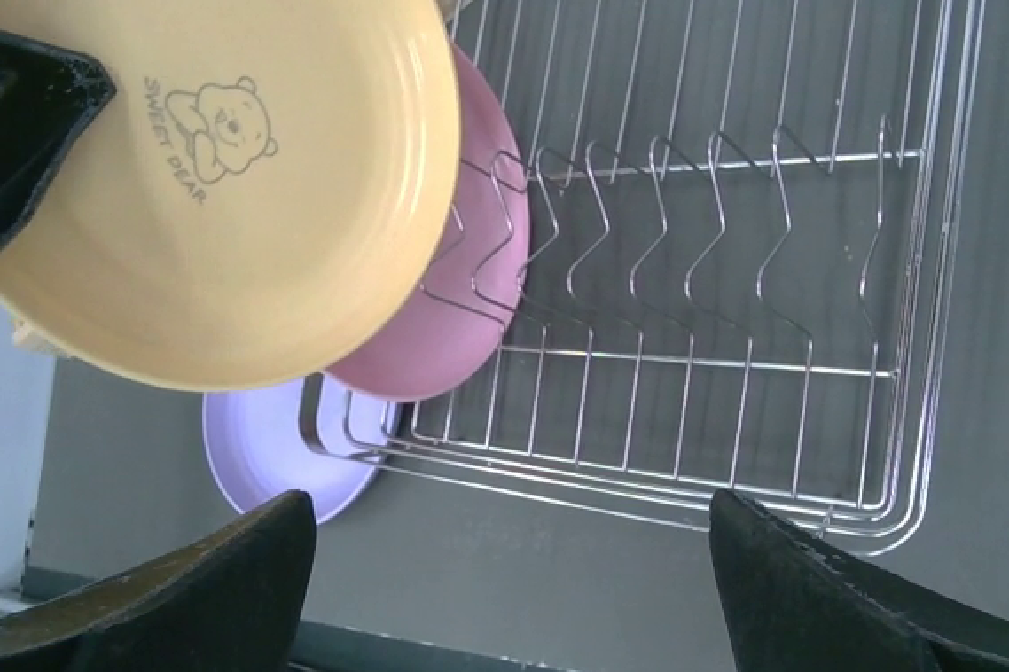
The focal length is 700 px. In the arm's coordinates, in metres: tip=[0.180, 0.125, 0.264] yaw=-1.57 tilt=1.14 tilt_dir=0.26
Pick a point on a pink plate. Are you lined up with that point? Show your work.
Pink plate: at (451, 325)
Spot straight below the gripper: (750, 533)
Error right in the picture ≈ -0.153 m
Error up in the picture ≈ 0.120 m
Picture right, in the arm's axes = (cos(yaw), sin(yaw)) = (cos(-1.57), sin(-1.57)) = (0.001, -1.000)
Picture up, in the arm's axes = (-sin(yaw), cos(yaw)) = (1.000, 0.001)
Move = error right * picture right + error up * picture up = -0.153 * (0.001, -1.000) + 0.120 * (1.000, 0.001) = (0.120, 0.153) m
Goal = tip + move = (0.180, 0.125) + (0.120, 0.153) = (0.300, 0.278) m
Length of the move = sqrt(0.120^2 + 0.153^2) = 0.194 m
Lined up (within 0.02 m)? 0.194 >= 0.02, so no
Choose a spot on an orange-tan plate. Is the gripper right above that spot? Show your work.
Orange-tan plate: at (242, 217)
Spot straight below the gripper: (750, 533)
Error right in the picture ≈ -0.150 m
Error up in the picture ≈ 0.121 m
Picture right, in the arm's axes = (cos(yaw), sin(yaw)) = (cos(-1.57), sin(-1.57)) = (0.001, -1.000)
Picture up, in the arm's axes = (-sin(yaw), cos(yaw)) = (1.000, 0.001)
Move = error right * picture right + error up * picture up = -0.150 * (0.001, -1.000) + 0.121 * (1.000, 0.001) = (0.121, 0.150) m
Goal = tip + move = (0.180, 0.125) + (0.121, 0.150) = (0.301, 0.275) m
Length of the move = sqrt(0.121^2 + 0.150^2) = 0.193 m
Lined up (within 0.02 m)? 0.193 >= 0.02, so no
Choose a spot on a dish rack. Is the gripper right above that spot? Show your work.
Dish rack: at (743, 146)
Spot straight below the gripper: (750, 533)
Error right in the picture ≈ 0.011 m
Error up in the picture ≈ 0.220 m
Picture right, in the arm's axes = (cos(yaw), sin(yaw)) = (cos(-1.57), sin(-1.57)) = (0.001, -1.000)
Picture up, in the arm's axes = (-sin(yaw), cos(yaw)) = (1.000, 0.001)
Move = error right * picture right + error up * picture up = 0.011 * (0.001, -1.000) + 0.220 * (1.000, 0.001) = (0.220, -0.011) m
Goal = tip + move = (0.180, 0.125) + (0.220, -0.011) = (0.400, 0.114) m
Length of the move = sqrt(0.220^2 + (-0.011)^2) = 0.220 m
Lined up (within 0.02 m)? 0.220 >= 0.02, so no
